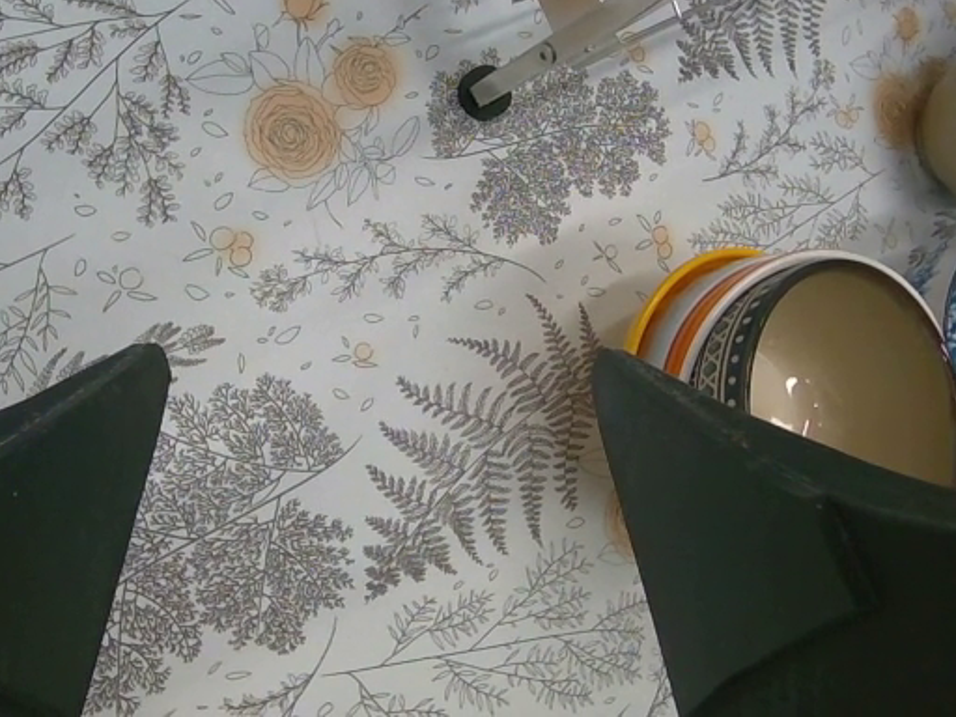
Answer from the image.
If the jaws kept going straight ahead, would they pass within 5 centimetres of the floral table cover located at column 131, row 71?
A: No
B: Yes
A
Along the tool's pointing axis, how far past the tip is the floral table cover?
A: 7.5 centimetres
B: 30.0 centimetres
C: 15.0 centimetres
C
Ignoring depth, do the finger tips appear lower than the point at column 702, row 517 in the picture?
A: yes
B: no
B
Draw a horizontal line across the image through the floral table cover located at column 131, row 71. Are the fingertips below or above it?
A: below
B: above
A
